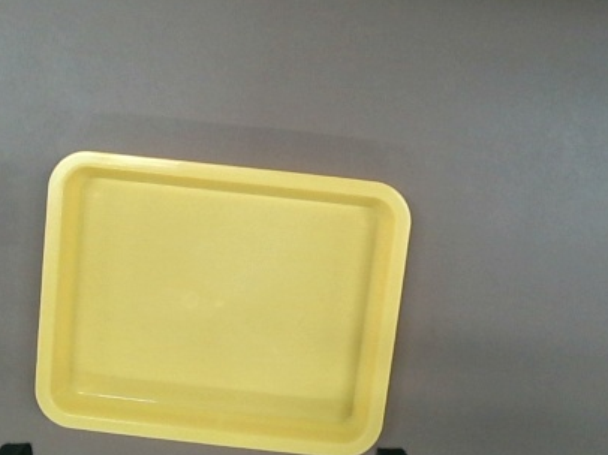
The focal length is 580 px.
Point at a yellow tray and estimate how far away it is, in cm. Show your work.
Location: (223, 211)
Edge pixels: (43, 286), (397, 324)
Size in the image = √((397 − 43)² + (324 − 286)²) = 356 px
True size ≈ 33.2 cm
Depth = focal length × true size ÷ size in the image = 580 × 33.2 ÷ 356 = 54.1 cm
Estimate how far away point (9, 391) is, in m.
0.58
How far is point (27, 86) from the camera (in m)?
0.55
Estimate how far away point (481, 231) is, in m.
0.55
